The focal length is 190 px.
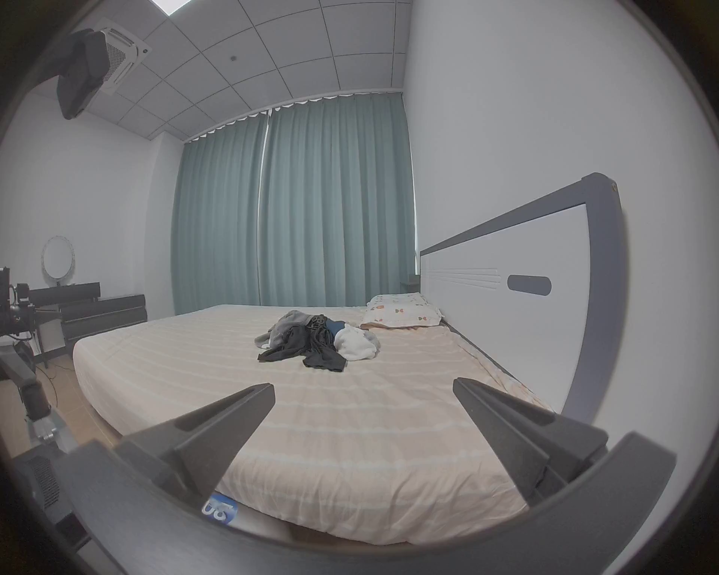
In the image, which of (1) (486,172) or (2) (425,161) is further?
(2) (425,161)

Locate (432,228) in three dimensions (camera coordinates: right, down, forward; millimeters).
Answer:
(498, -405, 1235)

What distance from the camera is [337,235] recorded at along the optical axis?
1918 millimetres

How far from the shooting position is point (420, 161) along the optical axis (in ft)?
4.58

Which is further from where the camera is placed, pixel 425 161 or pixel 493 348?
pixel 425 161

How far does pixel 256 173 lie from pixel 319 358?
91.13 inches

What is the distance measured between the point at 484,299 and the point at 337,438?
22.91 inches

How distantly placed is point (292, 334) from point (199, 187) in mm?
2773

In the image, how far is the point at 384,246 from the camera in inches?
75.96

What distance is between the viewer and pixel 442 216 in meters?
1.00

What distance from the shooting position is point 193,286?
2.11 meters

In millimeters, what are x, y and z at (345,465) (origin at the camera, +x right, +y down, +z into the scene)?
(-21, 284, 243)

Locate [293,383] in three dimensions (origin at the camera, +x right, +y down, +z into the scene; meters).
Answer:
(-0.183, 0.266, 0.490)

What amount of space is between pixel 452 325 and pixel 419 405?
1.826 ft

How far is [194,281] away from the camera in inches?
82.72

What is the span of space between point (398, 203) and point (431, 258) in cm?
91.9

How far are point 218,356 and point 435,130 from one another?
1.59 meters

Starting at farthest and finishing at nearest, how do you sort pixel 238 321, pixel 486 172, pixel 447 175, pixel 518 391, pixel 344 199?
pixel 344 199 > pixel 238 321 > pixel 447 175 > pixel 486 172 > pixel 518 391

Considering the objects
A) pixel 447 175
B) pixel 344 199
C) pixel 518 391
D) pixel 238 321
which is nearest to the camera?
pixel 518 391

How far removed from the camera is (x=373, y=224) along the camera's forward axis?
1.89 meters

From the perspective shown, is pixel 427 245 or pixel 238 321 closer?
pixel 238 321

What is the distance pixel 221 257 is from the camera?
2.04 metres

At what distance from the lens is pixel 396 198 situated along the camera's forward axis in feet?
6.08
